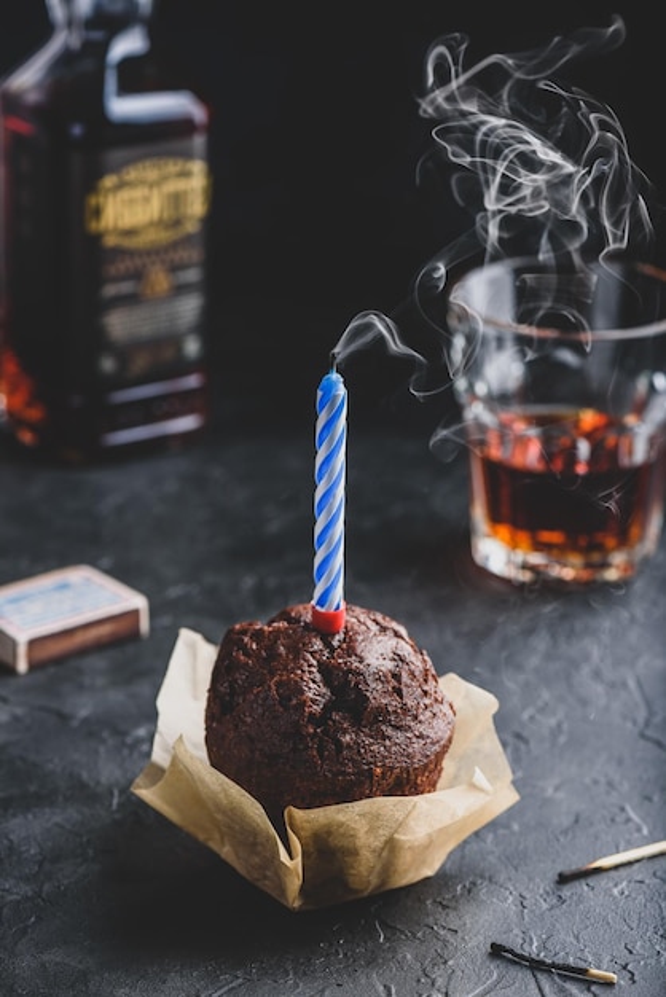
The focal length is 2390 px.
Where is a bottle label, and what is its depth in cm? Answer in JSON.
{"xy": [145, 260], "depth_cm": 87.3}
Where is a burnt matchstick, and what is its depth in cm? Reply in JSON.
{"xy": [553, 965], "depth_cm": 58.8}
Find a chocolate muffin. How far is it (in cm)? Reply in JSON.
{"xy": [327, 712], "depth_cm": 60.5}
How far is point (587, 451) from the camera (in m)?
0.787
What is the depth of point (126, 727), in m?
0.695
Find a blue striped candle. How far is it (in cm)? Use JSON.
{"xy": [329, 502], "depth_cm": 60.8}
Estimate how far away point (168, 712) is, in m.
0.647
